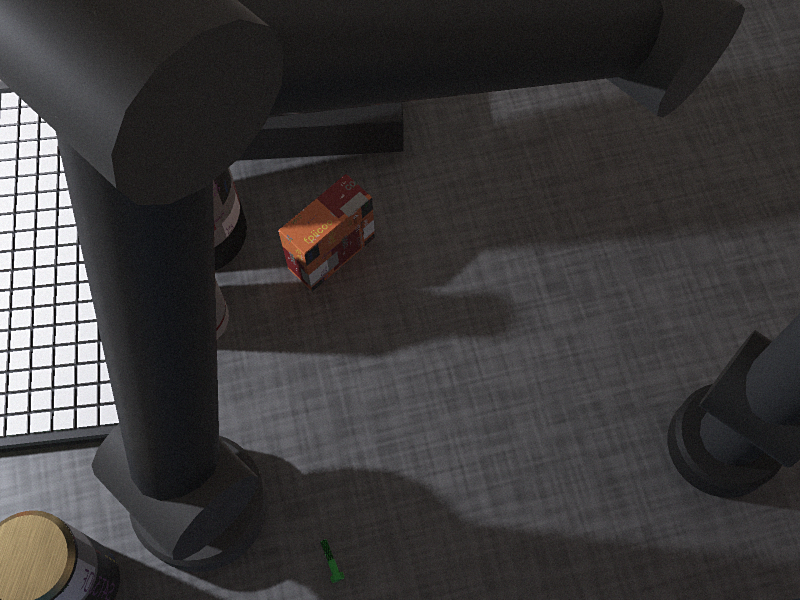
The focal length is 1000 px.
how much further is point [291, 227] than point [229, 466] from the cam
134 mm.
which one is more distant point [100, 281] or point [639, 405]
Point [639, 405].
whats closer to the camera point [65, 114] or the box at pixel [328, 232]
Point [65, 114].
